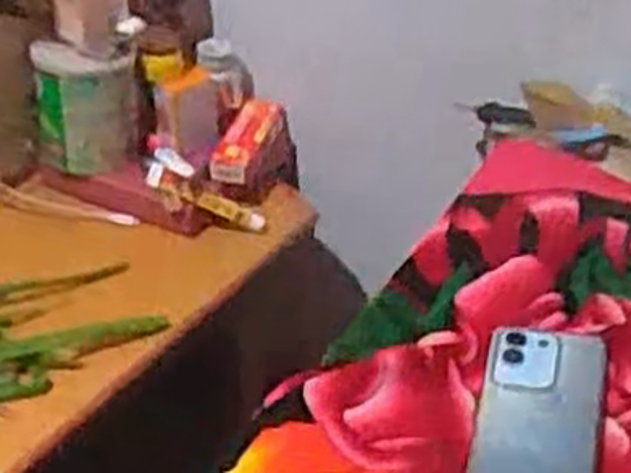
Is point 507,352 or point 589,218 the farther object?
point 589,218

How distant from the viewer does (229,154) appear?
1275 millimetres

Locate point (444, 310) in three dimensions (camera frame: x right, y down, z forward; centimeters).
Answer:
(9.1, 5.2, 84.8)

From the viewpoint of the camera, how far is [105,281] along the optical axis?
119.2cm

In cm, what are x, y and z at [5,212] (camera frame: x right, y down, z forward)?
(-32.7, -2.4, 133.0)

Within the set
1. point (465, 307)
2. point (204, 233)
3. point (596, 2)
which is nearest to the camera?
point (465, 307)

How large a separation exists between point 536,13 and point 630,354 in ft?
1.517

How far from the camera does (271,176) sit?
129.3 cm

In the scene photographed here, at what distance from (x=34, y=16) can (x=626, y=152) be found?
591mm

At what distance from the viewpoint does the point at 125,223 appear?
1280mm

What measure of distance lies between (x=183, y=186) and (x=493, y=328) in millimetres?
504

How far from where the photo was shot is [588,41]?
1.131 m

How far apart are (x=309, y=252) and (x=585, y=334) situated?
1.704 ft

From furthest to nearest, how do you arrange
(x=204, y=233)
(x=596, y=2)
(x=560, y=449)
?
(x=204, y=233) → (x=596, y=2) → (x=560, y=449)

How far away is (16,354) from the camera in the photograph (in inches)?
42.87

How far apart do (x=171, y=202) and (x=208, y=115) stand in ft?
0.347

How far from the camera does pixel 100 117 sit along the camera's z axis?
4.274ft

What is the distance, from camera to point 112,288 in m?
1.189

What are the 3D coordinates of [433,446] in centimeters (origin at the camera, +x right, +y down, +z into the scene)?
(7.3, 13.0, 74.0)

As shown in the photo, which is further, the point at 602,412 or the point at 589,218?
the point at 589,218

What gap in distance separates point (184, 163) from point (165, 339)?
218mm

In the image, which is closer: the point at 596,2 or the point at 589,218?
the point at 589,218

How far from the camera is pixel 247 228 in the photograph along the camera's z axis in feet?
4.114
